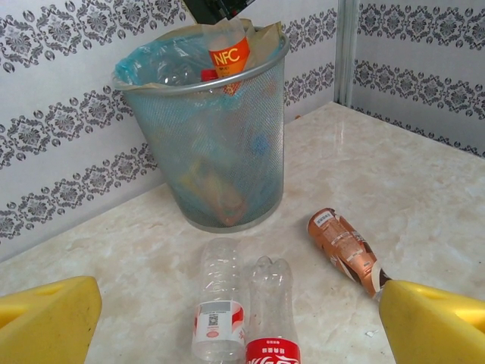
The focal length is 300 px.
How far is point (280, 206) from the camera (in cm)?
56.8
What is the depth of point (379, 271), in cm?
39.0
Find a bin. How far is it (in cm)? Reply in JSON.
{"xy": [204, 144], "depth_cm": 39.8}
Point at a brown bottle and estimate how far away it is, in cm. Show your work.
Location: (345, 246)
Edge pixels: (334, 265), (362, 238)
Size in the image = sqrt((362 - 334)^2 + (265 - 238)^2) = 39 px
Real size ≈ 5.5 cm
Distance from the camera = focal length * real size / size in the image = 300 * 5.5 / 39 = 42.3 cm
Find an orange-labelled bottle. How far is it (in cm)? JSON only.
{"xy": [229, 54], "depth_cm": 39.0}
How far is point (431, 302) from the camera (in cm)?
7.4
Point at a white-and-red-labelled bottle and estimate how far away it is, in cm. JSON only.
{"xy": [220, 303], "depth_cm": 36.8}
